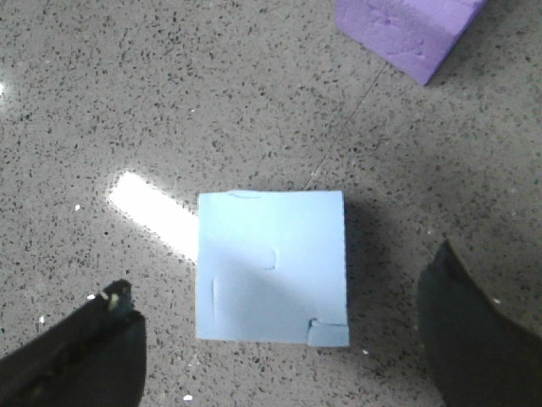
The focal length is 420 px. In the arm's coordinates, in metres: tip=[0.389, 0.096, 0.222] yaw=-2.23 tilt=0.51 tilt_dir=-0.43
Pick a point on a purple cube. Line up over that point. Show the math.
Purple cube: at (412, 33)
Where the gripper would land: (294, 290)
Error right in the picture ≈ 0.055 m
Error up in the picture ≈ 0.110 m
Picture right, in the arm's axes = (cos(yaw), sin(yaw)) = (cos(-2.23), sin(-2.23)) = (-0.612, -0.790)
Picture up, in the arm's axes = (-sin(yaw), cos(yaw)) = (0.790, -0.612)
Move = error right × picture right + error up × picture up = 0.055 × (-0.612, -0.790) + 0.110 × (0.790, -0.612) = (0.053, -0.111) m
Goal = tip + move = (0.389, 0.096) + (0.053, -0.111) = (0.442, -0.015) m
Distance to move = √(0.053² + (-0.111)²) = 0.123 m
Lined up to begin with (within 0.02 m)? 0.123 ≥ 0.02, so no
